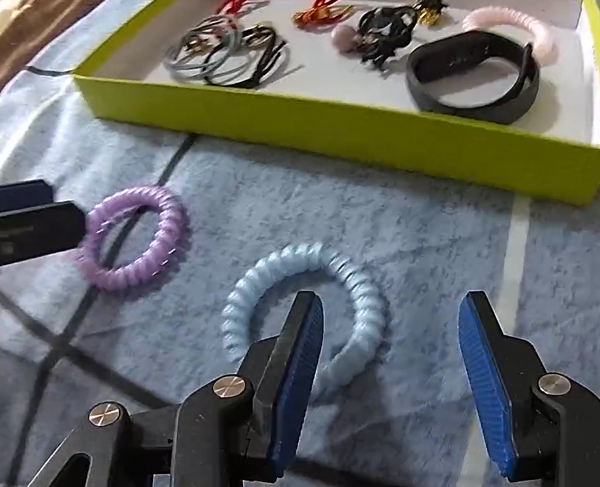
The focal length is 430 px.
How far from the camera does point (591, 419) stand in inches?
2.39

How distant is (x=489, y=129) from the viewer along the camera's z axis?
12.6 centimetres

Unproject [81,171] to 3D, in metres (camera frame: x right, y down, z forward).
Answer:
(-0.123, -0.036, 0.214)

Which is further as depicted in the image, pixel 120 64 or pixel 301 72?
pixel 120 64

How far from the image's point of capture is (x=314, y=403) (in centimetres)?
12.5

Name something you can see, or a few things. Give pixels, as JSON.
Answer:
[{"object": "blue tie", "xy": [366, 310]}]

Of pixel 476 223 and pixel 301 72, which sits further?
pixel 301 72

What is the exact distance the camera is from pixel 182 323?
0.496 ft

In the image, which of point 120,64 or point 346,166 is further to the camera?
point 120,64

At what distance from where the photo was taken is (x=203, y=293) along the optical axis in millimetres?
156

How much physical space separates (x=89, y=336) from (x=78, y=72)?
157 millimetres

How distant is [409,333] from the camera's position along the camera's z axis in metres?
0.131

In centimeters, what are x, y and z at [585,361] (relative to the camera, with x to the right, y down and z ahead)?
(8.6, 4.0, 10.9)

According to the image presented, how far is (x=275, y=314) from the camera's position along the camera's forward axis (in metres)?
0.145

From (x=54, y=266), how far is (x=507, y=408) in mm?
191

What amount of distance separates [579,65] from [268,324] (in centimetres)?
20.0

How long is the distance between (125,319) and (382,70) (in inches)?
6.49

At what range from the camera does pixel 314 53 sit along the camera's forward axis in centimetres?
22.1
